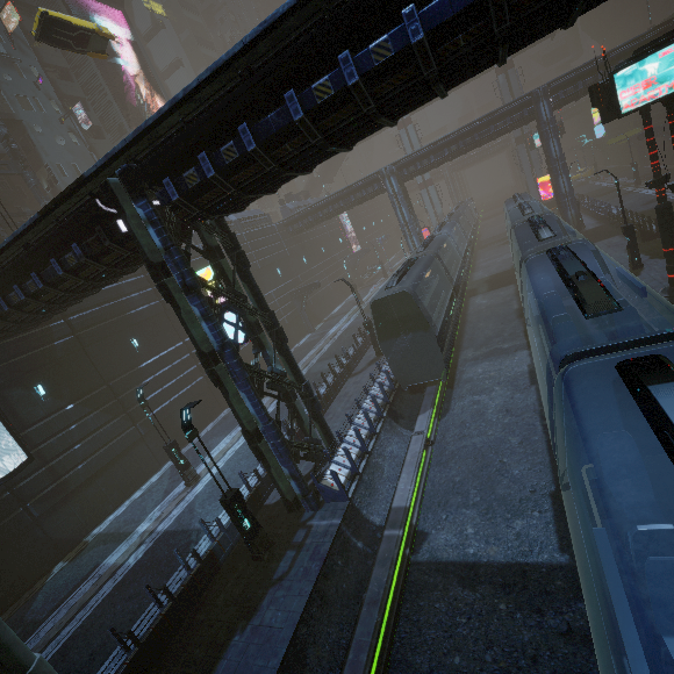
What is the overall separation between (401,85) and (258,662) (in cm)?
1327

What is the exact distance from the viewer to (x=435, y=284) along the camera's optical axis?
68.4 feet

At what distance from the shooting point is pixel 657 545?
384 centimetres

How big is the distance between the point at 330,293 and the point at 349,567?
127 feet

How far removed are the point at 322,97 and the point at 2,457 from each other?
65.3ft

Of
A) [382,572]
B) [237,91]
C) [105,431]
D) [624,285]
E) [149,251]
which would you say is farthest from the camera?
[105,431]

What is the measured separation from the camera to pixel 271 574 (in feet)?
36.8

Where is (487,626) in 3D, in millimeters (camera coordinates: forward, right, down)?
(8387, 3458, 6634)

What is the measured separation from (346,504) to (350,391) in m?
9.12

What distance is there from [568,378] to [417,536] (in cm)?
783

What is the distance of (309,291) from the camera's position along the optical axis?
38124 millimetres

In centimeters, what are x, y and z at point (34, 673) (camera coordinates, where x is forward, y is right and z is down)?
(666, -525, 585)

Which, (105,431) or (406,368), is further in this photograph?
(105,431)

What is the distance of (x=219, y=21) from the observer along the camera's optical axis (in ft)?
250

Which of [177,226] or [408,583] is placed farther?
[177,226]

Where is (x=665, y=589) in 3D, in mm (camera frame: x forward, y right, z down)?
(3467, 3166, 2434)

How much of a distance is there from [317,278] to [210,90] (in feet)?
122

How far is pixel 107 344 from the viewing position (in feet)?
72.9

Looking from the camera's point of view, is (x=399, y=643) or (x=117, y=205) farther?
(x=117, y=205)

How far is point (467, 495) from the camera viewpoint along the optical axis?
39.7 feet

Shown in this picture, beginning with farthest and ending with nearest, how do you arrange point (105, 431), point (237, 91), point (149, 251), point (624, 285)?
point (105, 431) > point (624, 285) > point (149, 251) > point (237, 91)

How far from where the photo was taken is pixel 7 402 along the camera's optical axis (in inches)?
697

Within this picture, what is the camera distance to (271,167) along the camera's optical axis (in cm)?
902
